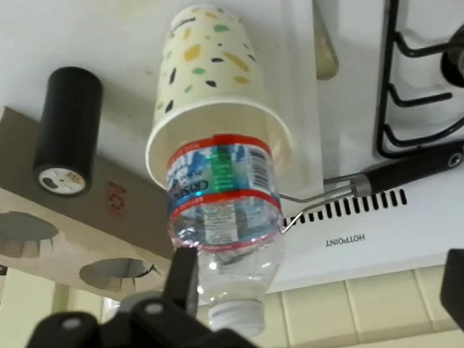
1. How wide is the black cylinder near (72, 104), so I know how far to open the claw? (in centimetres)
Maybe 4 cm.
